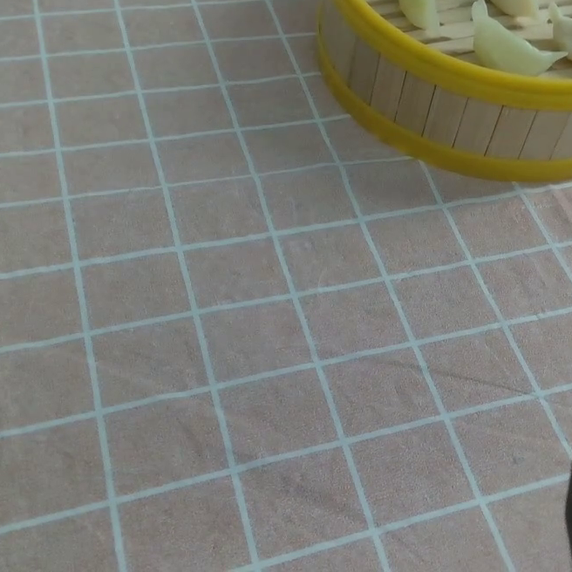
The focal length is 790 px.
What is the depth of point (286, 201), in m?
0.435
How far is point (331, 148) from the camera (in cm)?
46.4
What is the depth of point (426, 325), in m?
0.397
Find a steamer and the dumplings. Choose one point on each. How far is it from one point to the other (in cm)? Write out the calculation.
Steamer: pixel (497, 123), depth ≈ 42.9 cm
Dumplings: pixel (508, 46), depth ≈ 46.3 cm
Gap in the image plane ≈ 5.3 cm
Depth gap = 46.3 − 42.9 = 3.4 cm
Total distance = √(gap in the image plane² + depth gap²) = √(5.3² + 3.4²) = 6.3 cm
